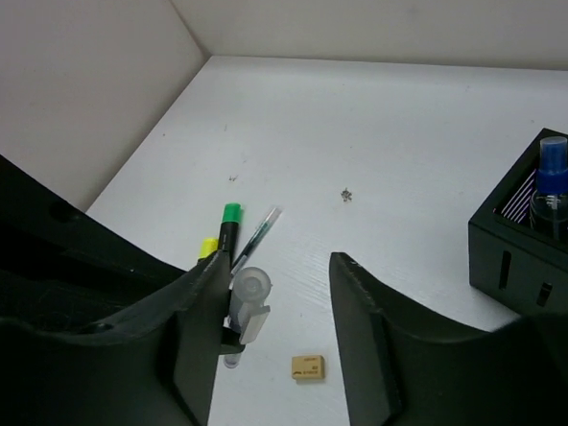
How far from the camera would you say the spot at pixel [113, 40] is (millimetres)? About 696 millimetres from the camera.
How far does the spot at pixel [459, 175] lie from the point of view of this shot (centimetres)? It's roughly 45.8 centimetres from the lens.
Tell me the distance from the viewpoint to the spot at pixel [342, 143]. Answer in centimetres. The camera is 55.9 centimetres from the spot at pixel [342, 143].
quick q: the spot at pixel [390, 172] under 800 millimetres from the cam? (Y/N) Y.
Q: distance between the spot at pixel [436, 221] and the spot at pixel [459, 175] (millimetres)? ~69 millimetres
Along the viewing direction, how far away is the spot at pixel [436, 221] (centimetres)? That's 43.9 centimetres.
